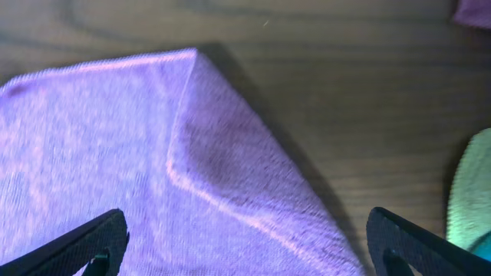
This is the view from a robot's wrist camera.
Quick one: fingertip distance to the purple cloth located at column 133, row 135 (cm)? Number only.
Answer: 11.9
